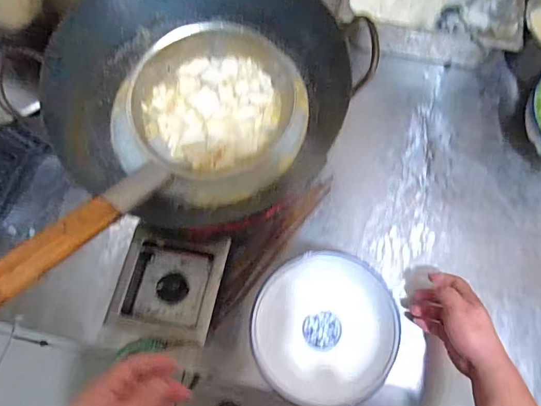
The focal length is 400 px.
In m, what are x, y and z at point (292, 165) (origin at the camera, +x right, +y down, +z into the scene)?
(0.033, -0.052, 0.559)

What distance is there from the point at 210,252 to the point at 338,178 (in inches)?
10.80

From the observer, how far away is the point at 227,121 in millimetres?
584

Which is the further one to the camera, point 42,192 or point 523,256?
point 42,192

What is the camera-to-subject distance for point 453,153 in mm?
703

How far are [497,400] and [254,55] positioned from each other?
21.86 inches

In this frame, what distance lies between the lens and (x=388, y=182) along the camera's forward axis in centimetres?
69.1

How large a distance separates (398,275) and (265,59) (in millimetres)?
400

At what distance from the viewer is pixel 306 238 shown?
0.670m

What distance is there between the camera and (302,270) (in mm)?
615

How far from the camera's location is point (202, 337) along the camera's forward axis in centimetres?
51.9

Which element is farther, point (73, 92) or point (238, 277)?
point (238, 277)

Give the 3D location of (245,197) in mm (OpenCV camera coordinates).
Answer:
(-32, -8, 542)

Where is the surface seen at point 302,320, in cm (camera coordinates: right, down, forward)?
(5.1, 17.9, 60.2)

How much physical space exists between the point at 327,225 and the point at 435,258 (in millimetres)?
186

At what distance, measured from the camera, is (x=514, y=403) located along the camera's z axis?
15.78 inches

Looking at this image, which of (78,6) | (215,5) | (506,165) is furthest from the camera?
(506,165)

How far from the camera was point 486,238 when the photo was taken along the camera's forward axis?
641mm

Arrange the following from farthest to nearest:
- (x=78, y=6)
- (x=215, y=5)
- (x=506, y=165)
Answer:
(x=506, y=165)
(x=215, y=5)
(x=78, y=6)

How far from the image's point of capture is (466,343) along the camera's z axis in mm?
456

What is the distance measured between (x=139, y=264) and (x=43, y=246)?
0.199 metres

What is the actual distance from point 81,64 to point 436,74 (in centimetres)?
60.9
